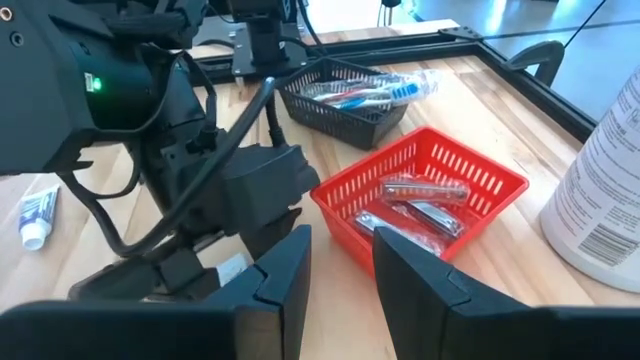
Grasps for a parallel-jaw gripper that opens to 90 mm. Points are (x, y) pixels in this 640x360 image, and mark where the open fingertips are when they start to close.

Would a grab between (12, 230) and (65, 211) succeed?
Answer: Yes

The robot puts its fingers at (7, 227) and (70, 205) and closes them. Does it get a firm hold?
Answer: Yes

